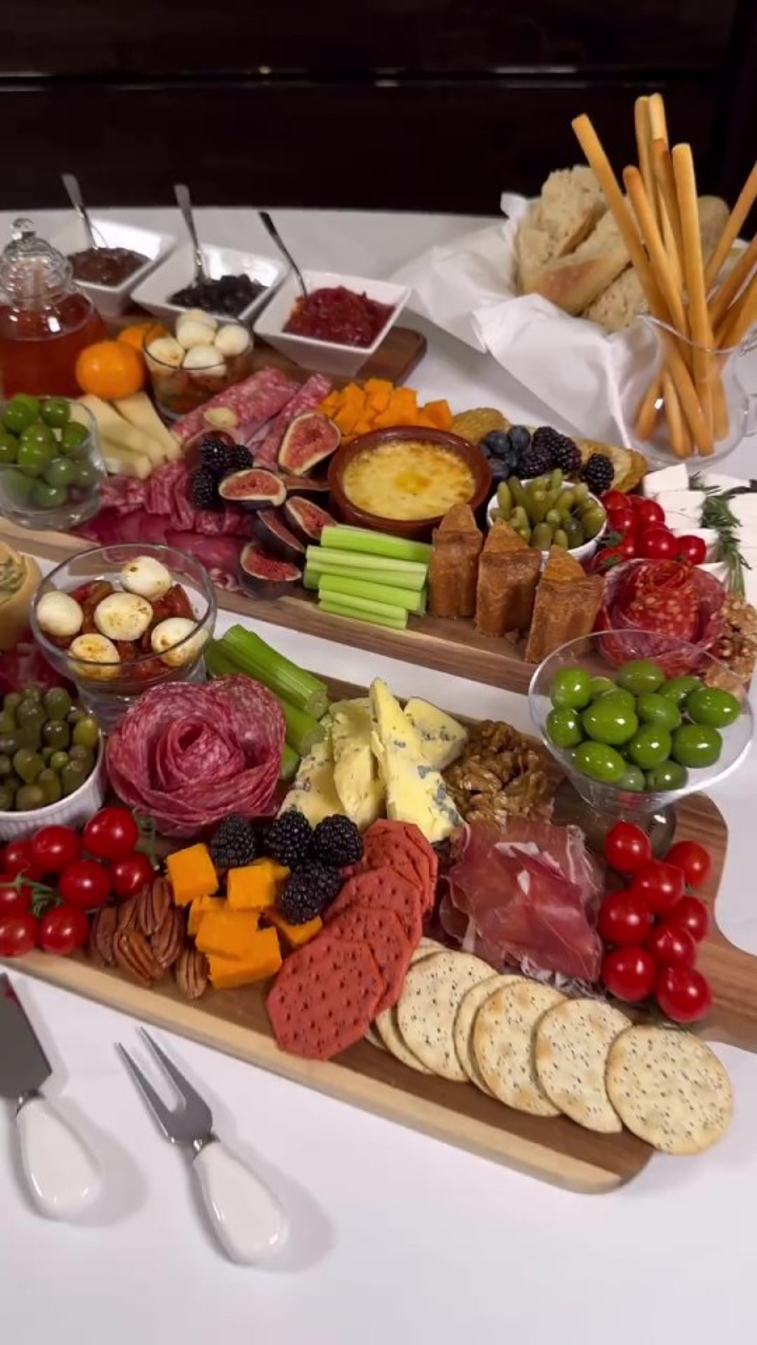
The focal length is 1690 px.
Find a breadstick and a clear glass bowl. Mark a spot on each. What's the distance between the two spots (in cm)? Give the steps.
Breadstick: at (645, 279), depth ~ 100.0 cm
Clear glass bowl: at (145, 668), depth ~ 86.1 cm
Offset across the image ~ 36.0 cm
Depth offset = 100.0 - 86.1 = 13.9 cm
Total distance = sqrt(offset across the image**2 + depth offset**2) = sqrt(36.0**2 + 13.9**2) = 38.6 cm
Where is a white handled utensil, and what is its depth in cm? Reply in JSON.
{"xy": [216, 1169], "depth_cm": 72.1}
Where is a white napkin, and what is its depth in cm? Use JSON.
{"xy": [533, 329], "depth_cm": 107.4}
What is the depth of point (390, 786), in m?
0.818
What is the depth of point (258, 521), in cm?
97.6
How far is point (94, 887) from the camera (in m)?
0.799
